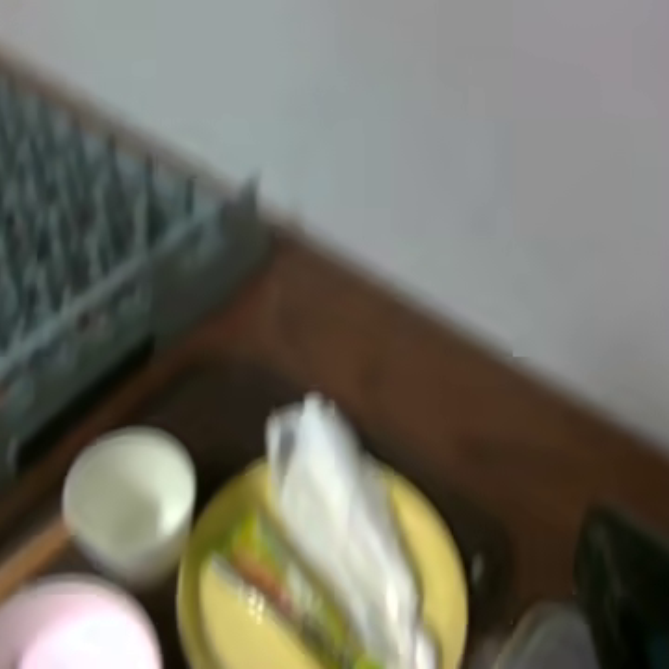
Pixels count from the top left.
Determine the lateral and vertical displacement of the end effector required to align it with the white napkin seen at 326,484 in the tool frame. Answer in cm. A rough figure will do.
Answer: 4 cm right, 20 cm down
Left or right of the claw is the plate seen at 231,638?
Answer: left
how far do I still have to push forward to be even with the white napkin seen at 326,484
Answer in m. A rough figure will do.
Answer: 0.27 m
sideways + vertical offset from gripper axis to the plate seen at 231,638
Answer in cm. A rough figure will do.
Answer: 3 cm left, 27 cm down
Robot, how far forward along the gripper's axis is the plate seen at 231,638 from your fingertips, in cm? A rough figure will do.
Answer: 20 cm
